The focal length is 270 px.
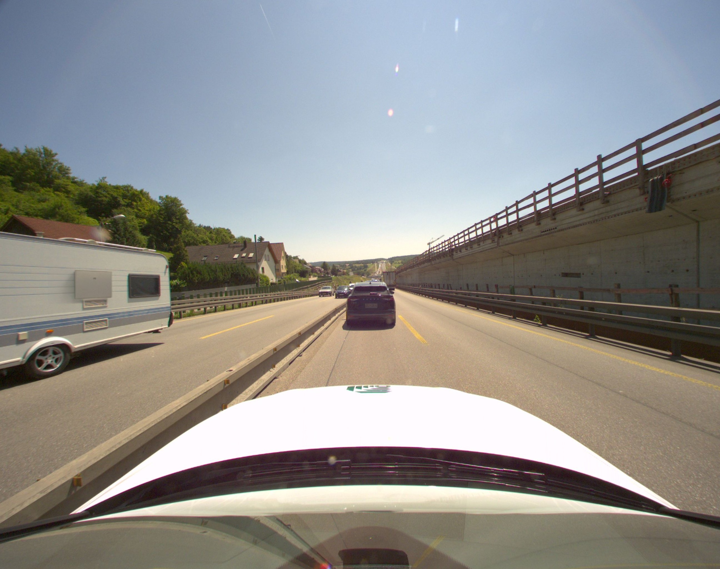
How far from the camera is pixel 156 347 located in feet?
22.7

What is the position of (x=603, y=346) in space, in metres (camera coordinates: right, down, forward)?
(5.41, 1.41, 6.11)

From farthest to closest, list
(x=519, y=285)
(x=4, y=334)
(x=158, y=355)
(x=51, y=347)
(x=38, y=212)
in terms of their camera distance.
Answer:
1. (x=38, y=212)
2. (x=519, y=285)
3. (x=158, y=355)
4. (x=51, y=347)
5. (x=4, y=334)

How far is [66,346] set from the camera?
5.00m

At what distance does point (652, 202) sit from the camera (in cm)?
785

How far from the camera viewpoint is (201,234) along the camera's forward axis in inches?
3022

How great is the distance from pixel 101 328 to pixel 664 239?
52.4 feet

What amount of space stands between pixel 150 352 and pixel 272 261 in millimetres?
59993

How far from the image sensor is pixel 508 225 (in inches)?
639

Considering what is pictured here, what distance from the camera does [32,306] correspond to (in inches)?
178

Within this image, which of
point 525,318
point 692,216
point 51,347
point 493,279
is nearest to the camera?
point 51,347

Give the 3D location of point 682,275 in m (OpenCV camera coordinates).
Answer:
(9.98, -0.23, 8.47)

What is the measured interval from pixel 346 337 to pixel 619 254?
1120 centimetres

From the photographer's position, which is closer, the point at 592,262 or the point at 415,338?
the point at 415,338

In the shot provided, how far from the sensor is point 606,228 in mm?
10401

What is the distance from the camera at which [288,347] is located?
535 cm

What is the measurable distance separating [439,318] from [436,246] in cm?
2404

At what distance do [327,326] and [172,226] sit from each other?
79912mm

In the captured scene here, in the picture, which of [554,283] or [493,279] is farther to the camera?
[493,279]

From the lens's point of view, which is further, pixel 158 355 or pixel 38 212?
pixel 38 212

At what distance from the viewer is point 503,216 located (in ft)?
55.5

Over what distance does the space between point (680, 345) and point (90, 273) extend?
12419 mm

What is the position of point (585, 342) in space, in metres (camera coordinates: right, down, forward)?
(5.35, 1.42, 6.53)
